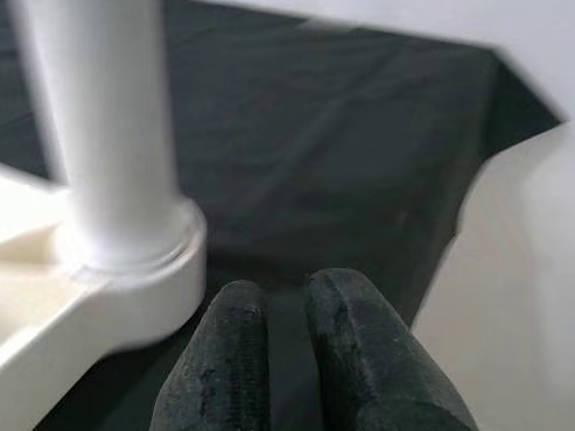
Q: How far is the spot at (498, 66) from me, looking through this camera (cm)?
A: 50.5 cm
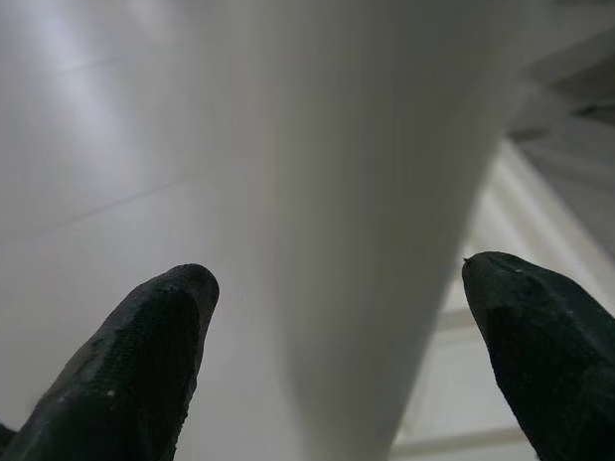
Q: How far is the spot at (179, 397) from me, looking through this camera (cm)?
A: 7.9 cm
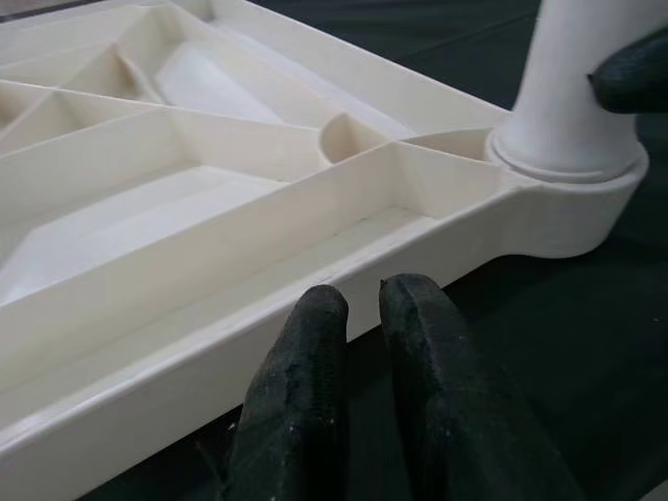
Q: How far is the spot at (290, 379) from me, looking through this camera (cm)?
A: 6.5 cm
